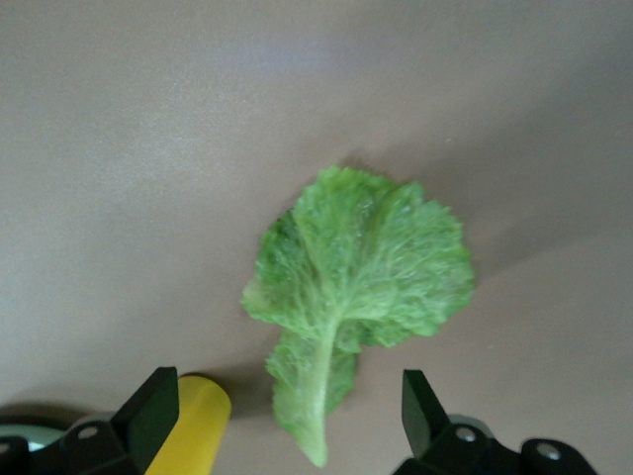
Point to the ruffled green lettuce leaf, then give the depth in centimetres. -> 361,268, 20 centimetres
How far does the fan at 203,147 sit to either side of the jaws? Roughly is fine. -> This image doesn't seem to have a fan in it.
